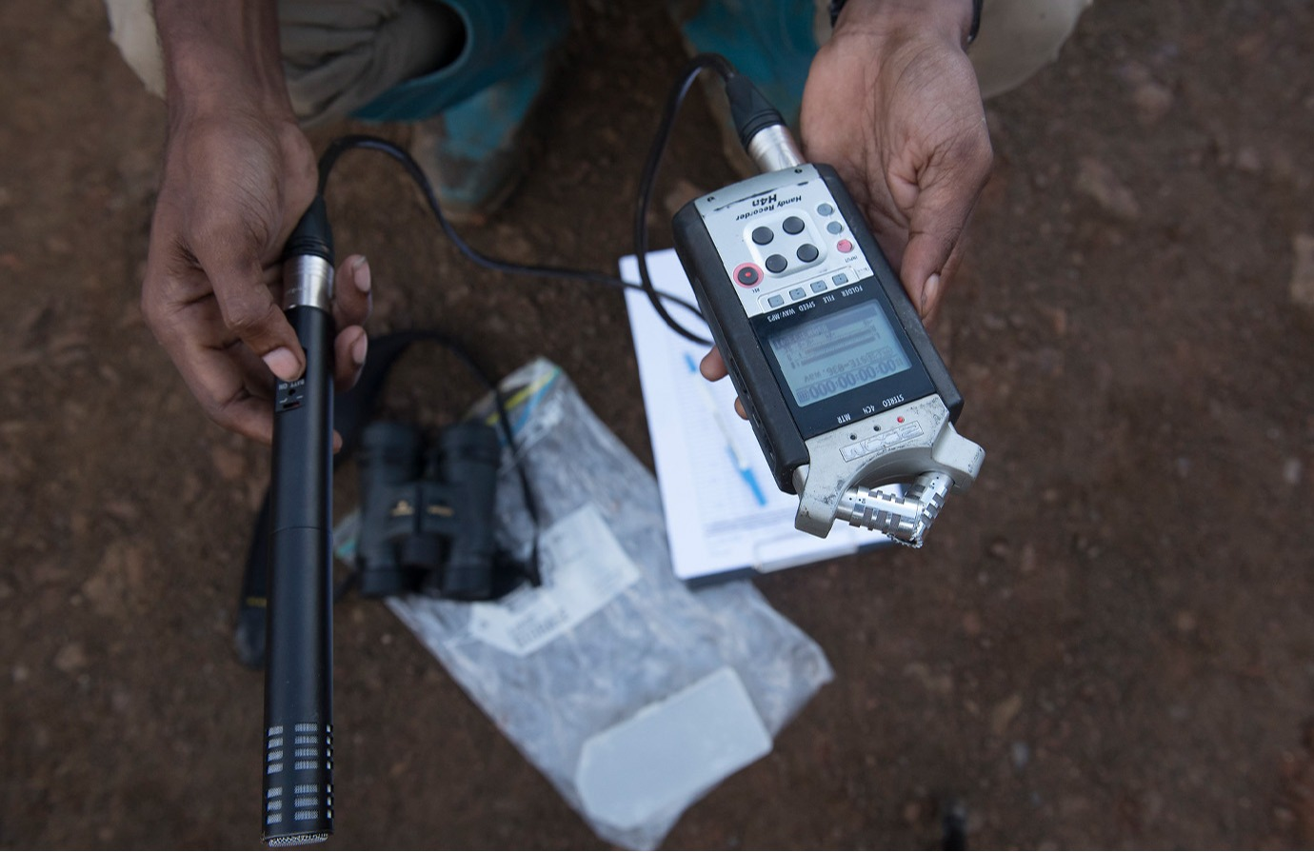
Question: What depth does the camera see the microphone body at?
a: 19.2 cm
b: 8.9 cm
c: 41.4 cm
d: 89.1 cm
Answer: c

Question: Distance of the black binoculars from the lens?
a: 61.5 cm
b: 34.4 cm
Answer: a

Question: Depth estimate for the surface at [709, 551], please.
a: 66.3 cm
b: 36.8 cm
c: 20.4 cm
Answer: a

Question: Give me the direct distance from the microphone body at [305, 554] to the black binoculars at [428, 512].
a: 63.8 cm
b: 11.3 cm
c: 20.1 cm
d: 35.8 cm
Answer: c

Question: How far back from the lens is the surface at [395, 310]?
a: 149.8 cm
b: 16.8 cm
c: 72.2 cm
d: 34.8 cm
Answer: c

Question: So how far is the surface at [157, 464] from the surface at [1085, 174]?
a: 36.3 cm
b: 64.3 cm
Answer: b

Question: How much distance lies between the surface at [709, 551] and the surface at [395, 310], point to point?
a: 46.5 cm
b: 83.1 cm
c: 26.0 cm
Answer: c

